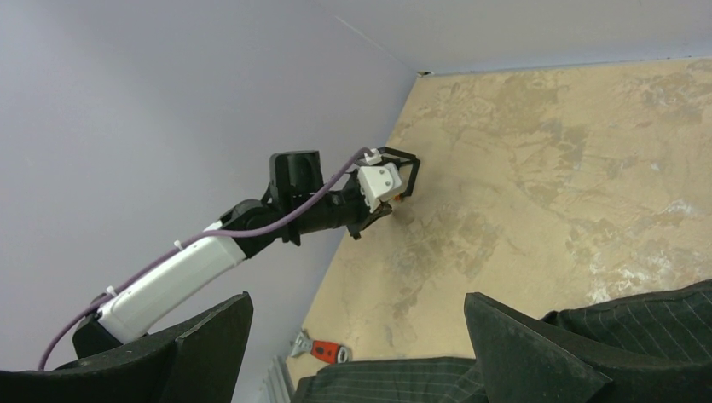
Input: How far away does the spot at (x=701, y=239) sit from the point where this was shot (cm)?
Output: 28.9 cm.
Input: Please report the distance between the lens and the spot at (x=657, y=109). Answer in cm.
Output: 35.3 cm.
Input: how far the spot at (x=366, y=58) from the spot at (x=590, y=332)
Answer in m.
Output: 0.639 m.
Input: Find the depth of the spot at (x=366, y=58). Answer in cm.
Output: 76.4 cm.
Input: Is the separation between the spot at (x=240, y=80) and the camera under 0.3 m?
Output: No.
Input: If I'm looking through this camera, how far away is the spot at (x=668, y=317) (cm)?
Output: 26.2 cm.
